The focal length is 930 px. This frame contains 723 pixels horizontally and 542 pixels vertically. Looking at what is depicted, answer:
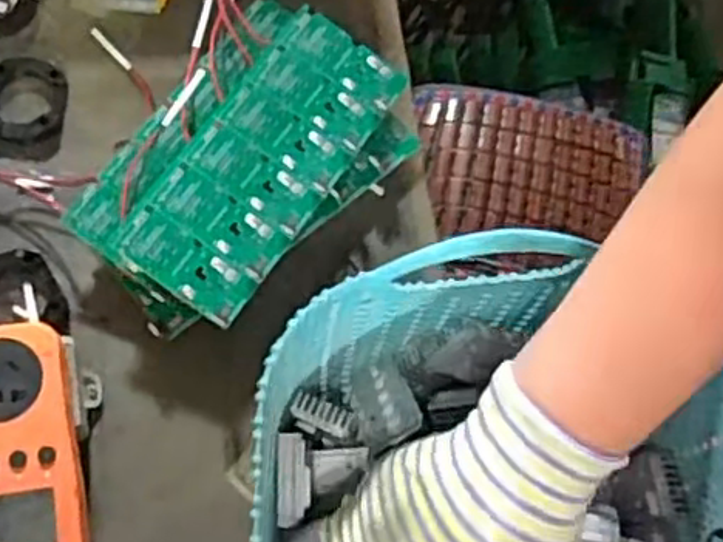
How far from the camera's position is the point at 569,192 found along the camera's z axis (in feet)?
2.929

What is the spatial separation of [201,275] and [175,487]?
11.7 centimetres

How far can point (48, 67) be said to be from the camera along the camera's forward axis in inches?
22.58

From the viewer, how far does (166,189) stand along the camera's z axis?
519mm

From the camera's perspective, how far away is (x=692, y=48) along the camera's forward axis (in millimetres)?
1428

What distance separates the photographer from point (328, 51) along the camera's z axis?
0.568 metres

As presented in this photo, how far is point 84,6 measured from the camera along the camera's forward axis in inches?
23.45

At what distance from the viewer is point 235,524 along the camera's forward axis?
50.6 cm

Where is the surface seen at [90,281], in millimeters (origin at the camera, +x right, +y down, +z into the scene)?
(-162, 7, 545)

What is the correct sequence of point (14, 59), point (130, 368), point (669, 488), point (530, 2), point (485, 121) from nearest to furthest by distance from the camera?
point (669, 488), point (130, 368), point (14, 59), point (485, 121), point (530, 2)

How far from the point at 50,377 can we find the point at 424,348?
0.189 meters

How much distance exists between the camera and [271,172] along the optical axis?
540 mm

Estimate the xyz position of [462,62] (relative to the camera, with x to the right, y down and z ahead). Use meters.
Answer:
(0.154, -0.319, 1.427)

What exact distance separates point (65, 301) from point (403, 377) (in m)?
0.204

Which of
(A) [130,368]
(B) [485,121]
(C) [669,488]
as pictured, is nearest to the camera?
(C) [669,488]

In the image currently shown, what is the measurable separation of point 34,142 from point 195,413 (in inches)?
7.85

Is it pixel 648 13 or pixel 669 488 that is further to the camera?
pixel 648 13

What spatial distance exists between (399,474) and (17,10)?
40.4 centimetres

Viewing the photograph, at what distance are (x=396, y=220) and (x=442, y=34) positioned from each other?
0.984 metres

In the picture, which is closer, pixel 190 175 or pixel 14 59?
pixel 190 175

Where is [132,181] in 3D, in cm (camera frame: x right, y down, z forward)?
(-13.4, -5.2, 53.2)

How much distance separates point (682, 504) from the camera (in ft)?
1.529

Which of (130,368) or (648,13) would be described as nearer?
(130,368)
